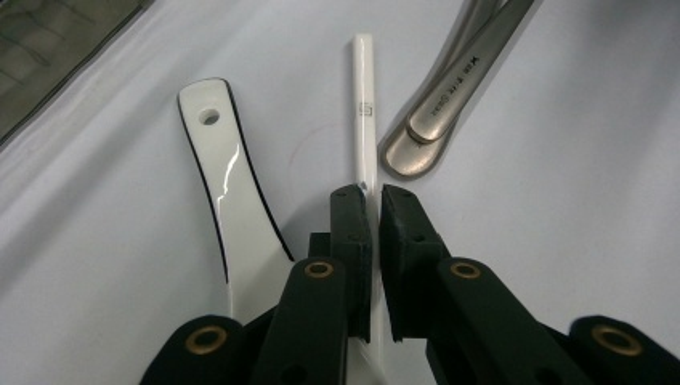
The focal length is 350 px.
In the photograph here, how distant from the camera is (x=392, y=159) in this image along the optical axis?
0.380 feet

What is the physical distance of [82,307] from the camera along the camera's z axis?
100 mm

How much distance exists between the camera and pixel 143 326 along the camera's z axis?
0.100m

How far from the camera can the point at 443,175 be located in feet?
0.394

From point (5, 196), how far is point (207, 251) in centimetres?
6.4

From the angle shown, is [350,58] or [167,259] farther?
[350,58]

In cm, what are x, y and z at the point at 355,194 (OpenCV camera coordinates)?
(0.4, 0.1, 9.4)

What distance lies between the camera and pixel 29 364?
3.77 inches

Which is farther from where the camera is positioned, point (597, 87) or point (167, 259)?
point (597, 87)

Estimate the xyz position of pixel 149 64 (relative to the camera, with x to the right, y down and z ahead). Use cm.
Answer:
(-6.7, -4.5, 12.2)

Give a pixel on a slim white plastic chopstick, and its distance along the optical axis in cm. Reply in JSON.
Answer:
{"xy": [363, 113], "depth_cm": 12.2}

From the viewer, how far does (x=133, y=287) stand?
10.3cm

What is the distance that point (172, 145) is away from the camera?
0.377 ft

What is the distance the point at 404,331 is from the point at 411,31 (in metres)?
0.111

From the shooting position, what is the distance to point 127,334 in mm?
99

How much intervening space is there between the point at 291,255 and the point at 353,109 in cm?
5.6

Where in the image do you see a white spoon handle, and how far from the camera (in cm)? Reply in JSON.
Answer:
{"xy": [228, 185], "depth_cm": 11.0}

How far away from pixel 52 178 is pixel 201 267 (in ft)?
0.183
